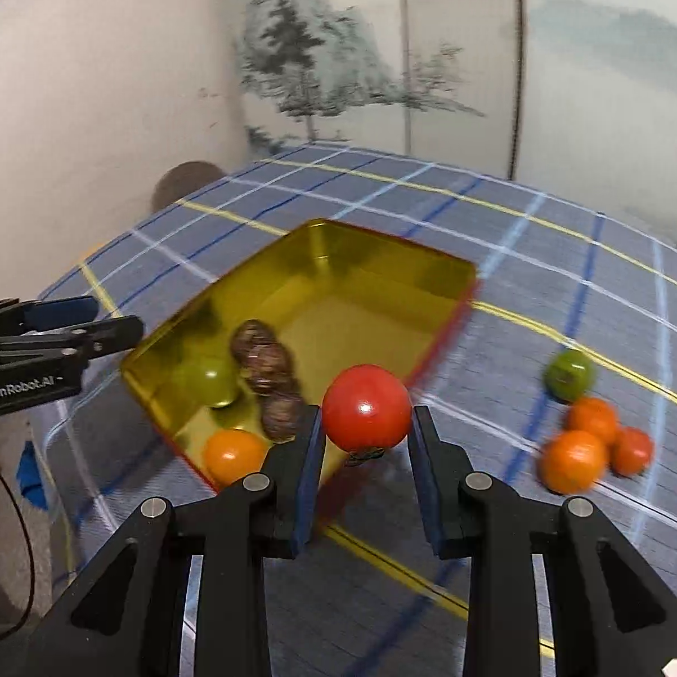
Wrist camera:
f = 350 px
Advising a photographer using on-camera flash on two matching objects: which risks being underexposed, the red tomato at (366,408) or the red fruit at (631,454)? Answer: The red fruit.
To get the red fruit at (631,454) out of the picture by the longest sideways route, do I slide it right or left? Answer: Left.
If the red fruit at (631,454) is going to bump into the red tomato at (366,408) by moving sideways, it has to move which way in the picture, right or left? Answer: Left.
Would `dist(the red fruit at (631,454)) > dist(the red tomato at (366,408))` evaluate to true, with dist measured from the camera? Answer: Yes.
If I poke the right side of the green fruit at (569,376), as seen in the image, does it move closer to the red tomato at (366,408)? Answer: Yes.
